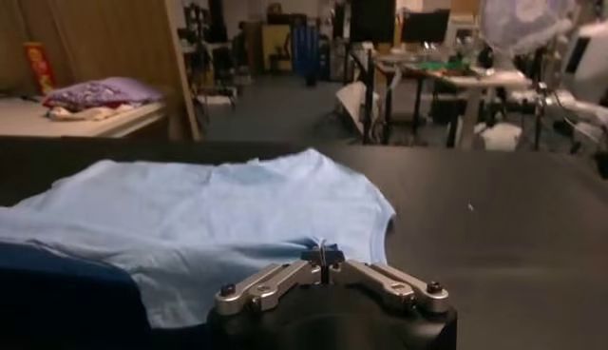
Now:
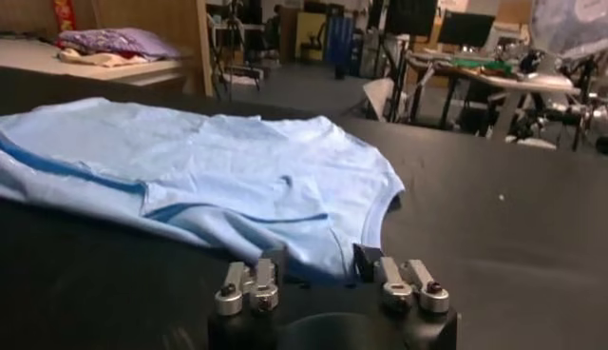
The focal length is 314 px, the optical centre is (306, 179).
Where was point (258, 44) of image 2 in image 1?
[227, 61]
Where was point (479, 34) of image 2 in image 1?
[437, 33]
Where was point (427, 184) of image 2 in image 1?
[409, 203]
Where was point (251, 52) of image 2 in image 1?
[221, 70]
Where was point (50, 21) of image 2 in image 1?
[23, 75]
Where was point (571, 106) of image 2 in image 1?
[527, 96]
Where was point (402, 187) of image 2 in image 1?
[393, 212]
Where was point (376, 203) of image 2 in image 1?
[375, 229]
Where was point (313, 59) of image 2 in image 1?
[283, 69]
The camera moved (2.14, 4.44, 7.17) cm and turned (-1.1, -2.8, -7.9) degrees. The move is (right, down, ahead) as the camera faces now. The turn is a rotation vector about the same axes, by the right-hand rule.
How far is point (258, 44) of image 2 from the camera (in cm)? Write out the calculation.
Match in image 1: (227, 61)
Lens distortion: small
Without the rotation = (227, 61) rotated by (1.1, 2.8, 7.9) degrees = (260, 47)
Shift in y = 47 - 44 = 3 px, too small to triangulate
Estimated depth: about 553.2 cm
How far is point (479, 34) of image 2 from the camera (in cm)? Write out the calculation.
Match in image 1: (437, 33)
Lens distortion: small
Without the rotation = (437, 33) rotated by (1.1, 2.8, 7.9) degrees = (477, 43)
Shift in y = 43 - 34 = 9 px, too small to triangulate
Estimated depth: about 334.7 cm
